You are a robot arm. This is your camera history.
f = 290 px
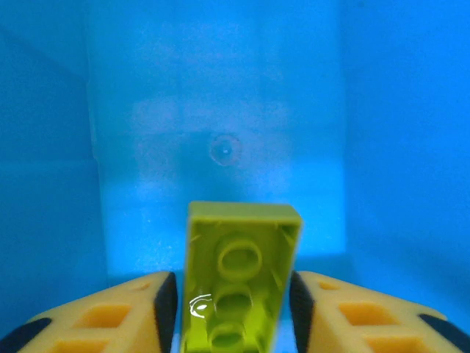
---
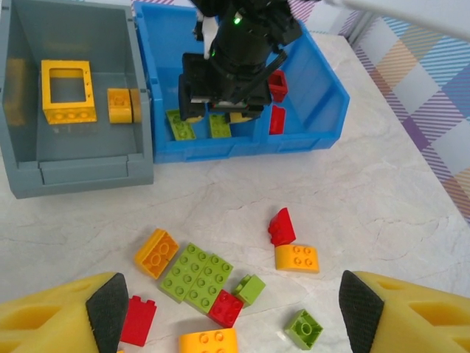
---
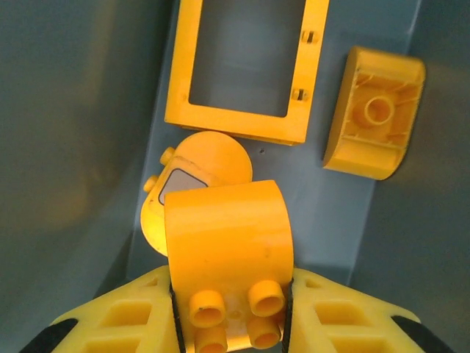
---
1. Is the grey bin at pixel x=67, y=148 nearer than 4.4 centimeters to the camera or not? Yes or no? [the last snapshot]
No
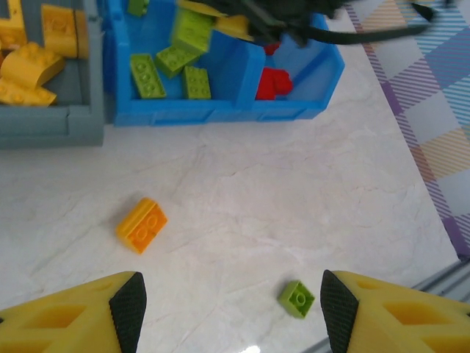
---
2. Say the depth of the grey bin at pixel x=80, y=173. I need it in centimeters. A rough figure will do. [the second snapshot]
33 centimeters
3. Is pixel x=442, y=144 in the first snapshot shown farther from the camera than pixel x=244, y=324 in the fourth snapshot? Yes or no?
No
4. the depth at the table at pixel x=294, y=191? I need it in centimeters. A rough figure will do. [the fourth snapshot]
43 centimeters
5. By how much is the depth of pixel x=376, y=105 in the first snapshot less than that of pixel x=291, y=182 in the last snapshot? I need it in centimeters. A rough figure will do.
31 centimeters
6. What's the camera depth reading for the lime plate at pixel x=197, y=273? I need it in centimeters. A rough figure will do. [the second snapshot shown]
34 centimeters
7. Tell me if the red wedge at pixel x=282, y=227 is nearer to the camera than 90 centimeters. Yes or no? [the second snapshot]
Yes
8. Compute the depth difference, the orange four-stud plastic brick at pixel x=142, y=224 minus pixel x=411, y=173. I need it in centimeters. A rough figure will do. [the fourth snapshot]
-30 centimeters
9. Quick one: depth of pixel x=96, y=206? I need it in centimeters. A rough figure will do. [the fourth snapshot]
30 centimeters
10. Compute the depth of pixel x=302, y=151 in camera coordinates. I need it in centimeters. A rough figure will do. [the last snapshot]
47 centimeters
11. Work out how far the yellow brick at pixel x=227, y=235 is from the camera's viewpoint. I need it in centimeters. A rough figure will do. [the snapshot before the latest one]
7 centimeters
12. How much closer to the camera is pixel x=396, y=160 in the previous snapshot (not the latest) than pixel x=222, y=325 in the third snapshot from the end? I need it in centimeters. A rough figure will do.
19 centimeters
